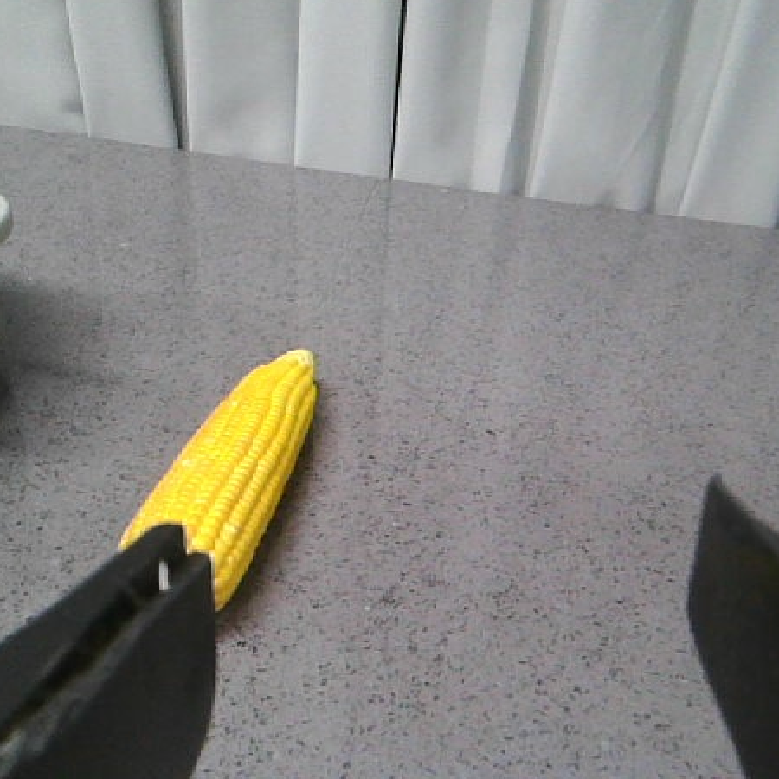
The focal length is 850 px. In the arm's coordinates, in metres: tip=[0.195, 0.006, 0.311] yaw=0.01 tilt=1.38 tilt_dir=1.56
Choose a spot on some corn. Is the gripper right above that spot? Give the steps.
Corn: at (218, 492)
Going straight down, the gripper lands: below the picture
Gap right in the picture ≈ -0.083 m
Gap up in the picture ≈ 0.190 m
Picture right, in the arm's axes = (cos(yaw), sin(yaw)) = (cos(0.01), sin(0.01)) = (1.000, 0.010)
Picture up, in the arm's axes = (-sin(yaw), cos(yaw)) = (-0.010, 1.000)
Move = gap right × picture right + gap up × picture up = -0.083 × (1.000, 0.010) + 0.190 × (-0.010, 1.000) = (-0.085, 0.189) m
Goal = tip + move = (0.195, 0.006) + (-0.085, 0.189) = (0.110, 0.195) m
Length of the move = √((-0.085)² + 0.189²) = 0.207 m
Lined up (within 0.02 m)? 0.207 ≥ 0.02, so no
